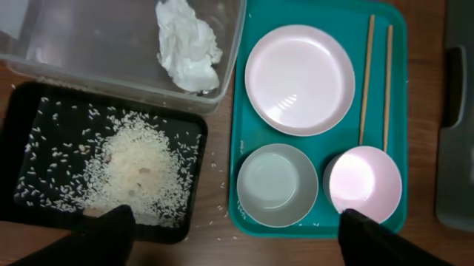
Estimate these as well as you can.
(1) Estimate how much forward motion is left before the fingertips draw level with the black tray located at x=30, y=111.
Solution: 25.5cm
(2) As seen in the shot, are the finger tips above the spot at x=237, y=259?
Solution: yes
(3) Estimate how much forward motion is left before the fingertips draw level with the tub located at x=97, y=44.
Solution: 32.4cm
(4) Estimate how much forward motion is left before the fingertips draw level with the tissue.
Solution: 28.3cm
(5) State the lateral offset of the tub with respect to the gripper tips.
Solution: left: 21.9cm
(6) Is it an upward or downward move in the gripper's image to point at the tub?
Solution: up
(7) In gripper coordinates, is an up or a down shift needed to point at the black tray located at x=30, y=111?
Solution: down
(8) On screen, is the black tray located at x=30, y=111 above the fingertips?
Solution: yes
